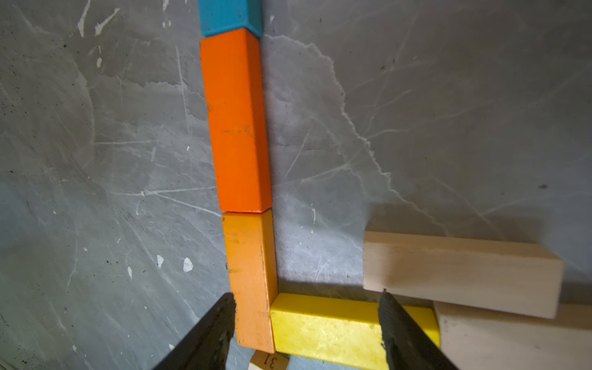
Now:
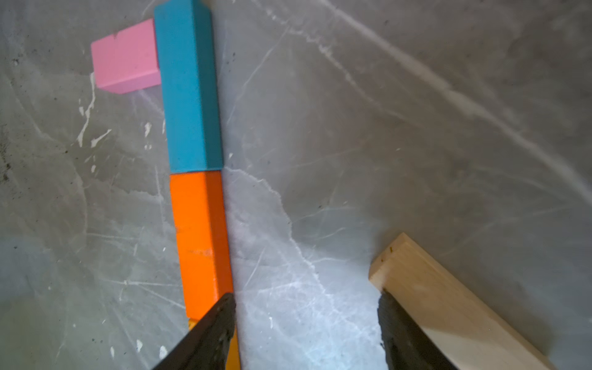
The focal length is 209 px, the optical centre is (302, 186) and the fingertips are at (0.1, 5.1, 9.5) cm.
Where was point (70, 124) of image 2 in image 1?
[67, 9]
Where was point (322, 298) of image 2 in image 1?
[378, 179]
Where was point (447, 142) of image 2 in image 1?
out of view
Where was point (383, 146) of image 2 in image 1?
out of view
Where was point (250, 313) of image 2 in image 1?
[289, 207]
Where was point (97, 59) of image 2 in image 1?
out of view
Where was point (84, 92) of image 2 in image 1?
out of view
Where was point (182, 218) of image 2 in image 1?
[216, 92]
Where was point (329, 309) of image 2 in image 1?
[385, 190]
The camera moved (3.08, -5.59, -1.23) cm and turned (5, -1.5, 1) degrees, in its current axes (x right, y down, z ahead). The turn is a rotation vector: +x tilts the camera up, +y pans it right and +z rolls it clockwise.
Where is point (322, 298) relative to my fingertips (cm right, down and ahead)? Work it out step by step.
Same point in image 1: (378, 179)
Lens distortion: small
Corrected for the turn = (378, 179) rotated by (-5, 1.5, -1) degrees = (384, 196)
Parallax in y = 196 - 298 = -102 px
Pixels from centre = 196 - 186 = 10 px
Depth = (focal length * move down - pixels from centre * move ahead) / parallax = (209 * (-5.59) - 10 * (-1.23)) / (-102) = (-1168.31 - (-12.3)) / (-102) = -1156.01 / (-102) = 11.3 cm
Right of the camera ≈ 1.1 cm
Down from the camera ≈ 5.7 cm
Offset = (right, down, depth) - fingertips = (1.1, 5.7, 11.3) - (0.1, 5.1, 9.5) = (1.0, 0.6, 1.8) cm
If I closed now, would that point be between the fingertips? maybe
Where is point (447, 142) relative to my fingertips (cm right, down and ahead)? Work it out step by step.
Same point in image 1: out of view, so can't triangulate
Estimated depth ≈ 9.4 cm
Right of the camera = (x - centre x) * depth / focal length = (447 - 302) * 9.4 / 209 = 6.5 cm
Down from the camera = (y - centre y) * depth / focal length = (142 - 186) * 9.4 / 209 = -2.0 cm
Offset = (right, down, depth) - fingertips = (6.5, -2.0, 9.4) - (0.1, 5.1, 9.5) = (6.4, -7.1, -0.1) cm
If I closed now, would that point be between the fingertips? no
